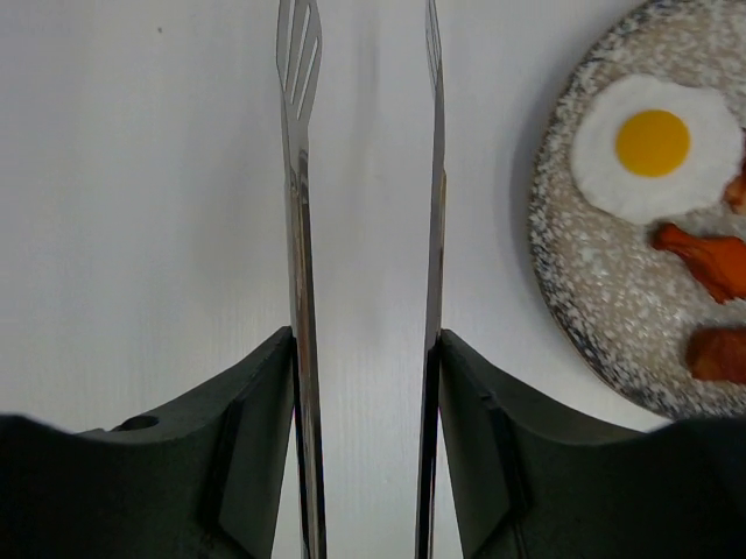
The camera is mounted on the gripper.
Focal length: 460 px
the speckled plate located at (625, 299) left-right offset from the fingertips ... 15.9 cm to the right
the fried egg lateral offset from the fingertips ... 16.4 cm to the right
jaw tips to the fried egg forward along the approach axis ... 14.6 cm
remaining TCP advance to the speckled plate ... 9.5 cm
